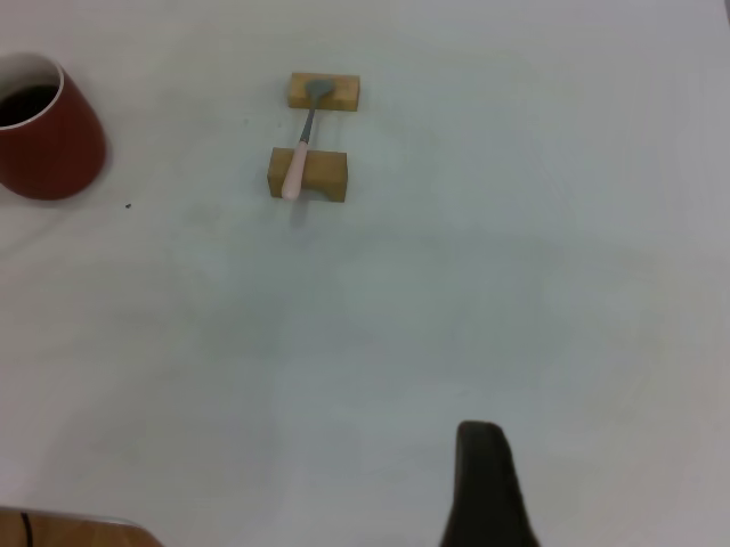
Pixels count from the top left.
The pink spoon: more than 30 cm from the lens or not? Write "NOT_FOUND" for anything that's not in the picture. Yes.
